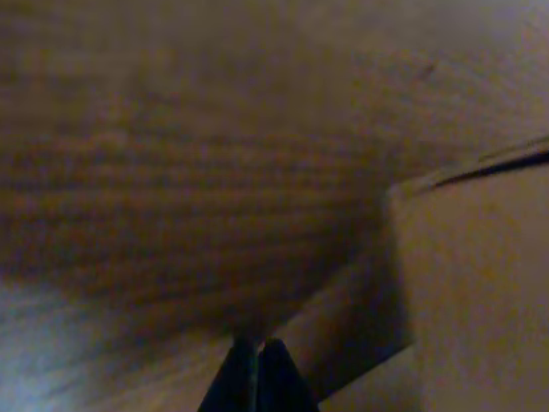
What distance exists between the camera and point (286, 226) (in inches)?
3.49

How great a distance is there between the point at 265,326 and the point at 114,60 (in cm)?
7.4

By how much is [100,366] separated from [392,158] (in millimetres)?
75

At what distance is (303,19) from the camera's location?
6.4 cm

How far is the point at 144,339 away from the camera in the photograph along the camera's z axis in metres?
0.078

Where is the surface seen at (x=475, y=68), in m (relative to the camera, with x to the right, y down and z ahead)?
(0.048, -0.033, 0.104)

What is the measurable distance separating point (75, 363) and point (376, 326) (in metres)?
0.115

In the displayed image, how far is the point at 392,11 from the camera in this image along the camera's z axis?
7.5 centimetres

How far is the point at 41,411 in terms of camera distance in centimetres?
7.1

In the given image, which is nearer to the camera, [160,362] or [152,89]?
[152,89]

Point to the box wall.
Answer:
[544,295]

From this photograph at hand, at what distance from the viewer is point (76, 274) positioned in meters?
0.061

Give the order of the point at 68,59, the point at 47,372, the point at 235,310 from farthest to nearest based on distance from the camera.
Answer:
1. the point at 235,310
2. the point at 47,372
3. the point at 68,59

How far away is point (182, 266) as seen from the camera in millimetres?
75

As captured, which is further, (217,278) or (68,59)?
(217,278)

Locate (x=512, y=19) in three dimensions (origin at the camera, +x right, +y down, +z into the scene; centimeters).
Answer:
(5.7, -4.5, 10.4)

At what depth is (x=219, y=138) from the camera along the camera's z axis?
6.5 centimetres

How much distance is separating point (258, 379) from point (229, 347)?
26 millimetres
